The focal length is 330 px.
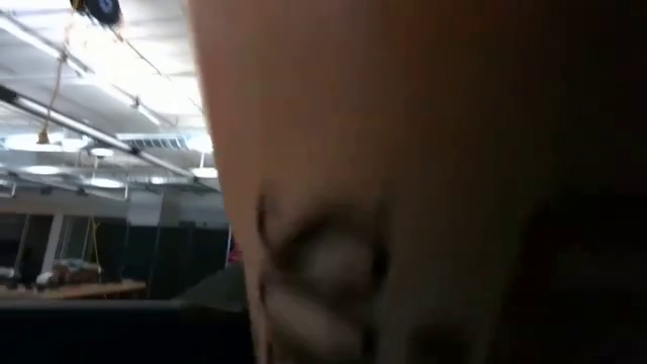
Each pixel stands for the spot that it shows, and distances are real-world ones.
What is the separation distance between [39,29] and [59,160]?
2.621 meters

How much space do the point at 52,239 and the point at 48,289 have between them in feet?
5.961

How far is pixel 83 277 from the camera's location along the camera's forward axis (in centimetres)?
341.7

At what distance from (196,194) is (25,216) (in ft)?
7.335

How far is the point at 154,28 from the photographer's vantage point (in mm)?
2639

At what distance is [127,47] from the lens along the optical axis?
2814 millimetres

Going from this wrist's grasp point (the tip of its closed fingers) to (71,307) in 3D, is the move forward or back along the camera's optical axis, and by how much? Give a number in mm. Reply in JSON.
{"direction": "back", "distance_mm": 75}

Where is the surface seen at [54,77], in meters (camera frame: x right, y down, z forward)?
(-2.620, -1.039, 3.124)

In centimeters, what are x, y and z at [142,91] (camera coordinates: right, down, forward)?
(-194.9, -99.3, 344.8)

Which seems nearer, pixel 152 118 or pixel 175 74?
pixel 175 74

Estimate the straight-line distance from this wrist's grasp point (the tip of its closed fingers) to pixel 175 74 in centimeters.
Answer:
361.1

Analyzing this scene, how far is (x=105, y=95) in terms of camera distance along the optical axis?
3466 mm

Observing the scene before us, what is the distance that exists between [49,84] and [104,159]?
1.619m

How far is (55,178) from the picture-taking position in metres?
4.682

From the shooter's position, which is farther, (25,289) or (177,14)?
(25,289)

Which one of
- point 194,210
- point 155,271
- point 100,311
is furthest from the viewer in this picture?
point 194,210

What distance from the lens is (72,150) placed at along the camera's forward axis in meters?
4.521

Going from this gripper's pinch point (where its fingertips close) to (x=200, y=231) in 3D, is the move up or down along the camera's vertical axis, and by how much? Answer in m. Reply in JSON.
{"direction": "down", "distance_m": 0.641}

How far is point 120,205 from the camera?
4.695m

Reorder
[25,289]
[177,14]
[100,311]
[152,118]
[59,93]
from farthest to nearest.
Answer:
[152,118] → [59,93] → [25,289] → [177,14] → [100,311]

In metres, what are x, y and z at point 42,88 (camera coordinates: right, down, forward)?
(-2.834, -0.968, 3.247)

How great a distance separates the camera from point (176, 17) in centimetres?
254.8

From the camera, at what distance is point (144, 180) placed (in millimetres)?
4799

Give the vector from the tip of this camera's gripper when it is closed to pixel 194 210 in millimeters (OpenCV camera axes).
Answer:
(-1931, 360, 4680)

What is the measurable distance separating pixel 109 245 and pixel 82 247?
13.17 inches

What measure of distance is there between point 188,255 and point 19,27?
2.986m

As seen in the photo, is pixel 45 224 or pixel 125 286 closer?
pixel 125 286
